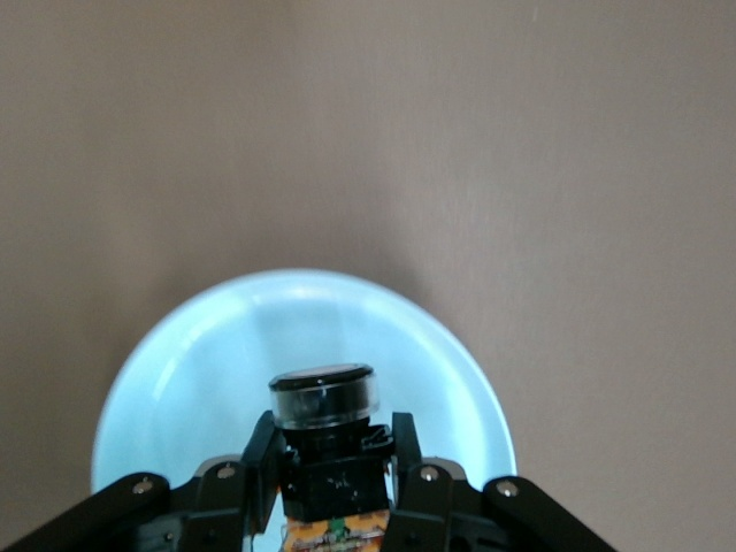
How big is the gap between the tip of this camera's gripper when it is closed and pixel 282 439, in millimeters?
27

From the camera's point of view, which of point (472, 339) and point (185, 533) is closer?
point (185, 533)

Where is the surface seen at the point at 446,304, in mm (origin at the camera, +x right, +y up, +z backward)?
(36, -12, -210)

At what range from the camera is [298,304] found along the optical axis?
7.84 inches

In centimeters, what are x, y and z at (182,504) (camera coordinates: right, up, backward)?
(-4.7, -5.7, -11.1)

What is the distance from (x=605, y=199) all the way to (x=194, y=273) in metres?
0.198

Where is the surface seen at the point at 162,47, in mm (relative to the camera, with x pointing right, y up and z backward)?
(-101, 112, -215)

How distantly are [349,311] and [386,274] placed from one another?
0.087ft

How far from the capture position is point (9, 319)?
218mm

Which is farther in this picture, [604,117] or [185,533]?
[604,117]

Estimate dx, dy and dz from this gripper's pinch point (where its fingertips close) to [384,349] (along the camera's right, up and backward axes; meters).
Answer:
(0.017, 0.028, -0.038)

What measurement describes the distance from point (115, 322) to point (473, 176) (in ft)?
0.612

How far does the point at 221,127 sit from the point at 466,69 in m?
0.120

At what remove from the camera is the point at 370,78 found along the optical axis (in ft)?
0.691

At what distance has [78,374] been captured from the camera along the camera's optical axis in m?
0.217

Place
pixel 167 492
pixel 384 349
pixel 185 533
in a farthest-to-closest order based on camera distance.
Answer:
pixel 384 349 > pixel 167 492 > pixel 185 533

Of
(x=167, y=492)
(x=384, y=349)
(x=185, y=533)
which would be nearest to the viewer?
(x=185, y=533)

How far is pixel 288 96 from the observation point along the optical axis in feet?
0.696

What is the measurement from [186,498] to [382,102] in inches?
7.01

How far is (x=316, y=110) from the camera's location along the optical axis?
0.212 meters

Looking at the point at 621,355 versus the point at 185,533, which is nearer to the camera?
the point at 185,533

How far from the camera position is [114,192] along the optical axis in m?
0.216

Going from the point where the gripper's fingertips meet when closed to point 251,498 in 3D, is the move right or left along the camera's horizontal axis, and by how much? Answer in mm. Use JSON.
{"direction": "left", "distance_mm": 21}

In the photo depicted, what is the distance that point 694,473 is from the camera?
0.205 meters

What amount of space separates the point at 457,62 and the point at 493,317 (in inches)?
4.79

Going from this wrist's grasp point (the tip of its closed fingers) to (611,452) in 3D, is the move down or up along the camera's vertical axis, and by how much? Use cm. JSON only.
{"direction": "down", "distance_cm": 2.2}

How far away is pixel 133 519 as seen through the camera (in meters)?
0.099
